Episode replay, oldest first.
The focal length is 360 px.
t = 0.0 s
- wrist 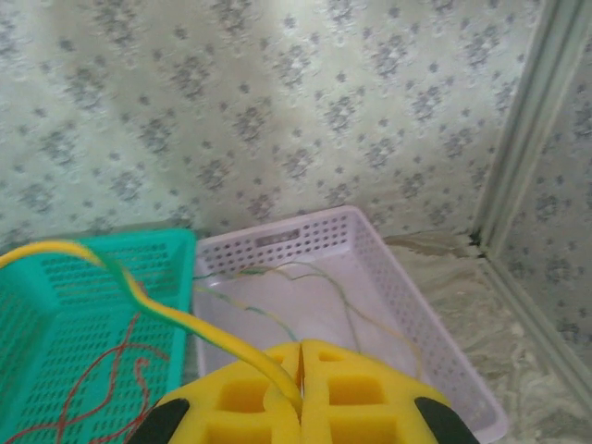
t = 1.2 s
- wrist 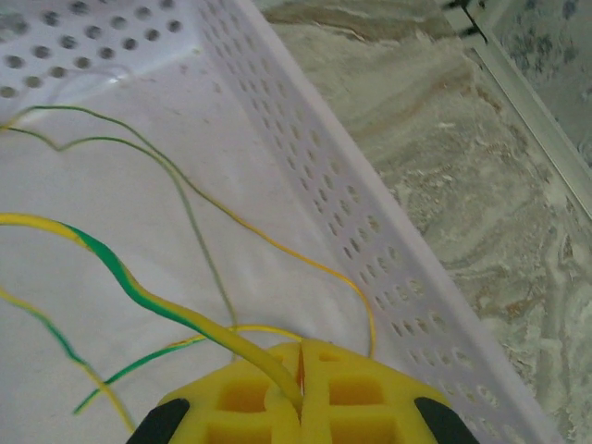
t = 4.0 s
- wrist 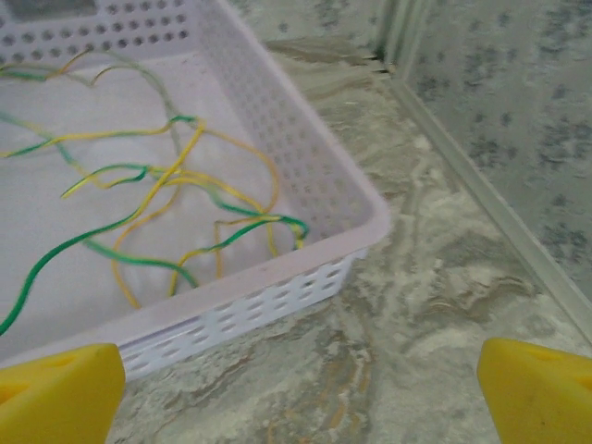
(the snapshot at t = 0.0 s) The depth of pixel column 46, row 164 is 443 mm.
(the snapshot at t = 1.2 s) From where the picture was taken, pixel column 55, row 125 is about 220 mm away.
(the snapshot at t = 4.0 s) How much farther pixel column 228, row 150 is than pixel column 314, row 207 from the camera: 66 mm.
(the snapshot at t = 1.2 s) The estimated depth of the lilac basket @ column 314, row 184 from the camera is 185 mm.
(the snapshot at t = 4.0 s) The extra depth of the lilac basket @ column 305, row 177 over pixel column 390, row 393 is 35 mm.
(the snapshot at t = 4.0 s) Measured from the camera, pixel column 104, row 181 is 266 mm away.
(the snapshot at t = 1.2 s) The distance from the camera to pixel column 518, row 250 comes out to 214 mm.
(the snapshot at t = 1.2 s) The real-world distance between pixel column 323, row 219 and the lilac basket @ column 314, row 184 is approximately 22 mm.
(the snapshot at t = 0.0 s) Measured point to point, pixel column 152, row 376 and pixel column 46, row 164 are 293 mm apart.
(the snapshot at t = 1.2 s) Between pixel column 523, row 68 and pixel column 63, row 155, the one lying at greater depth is pixel column 523, row 68.
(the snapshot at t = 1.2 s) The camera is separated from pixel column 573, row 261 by 213 mm.
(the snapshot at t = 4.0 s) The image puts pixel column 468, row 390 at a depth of 198 mm.
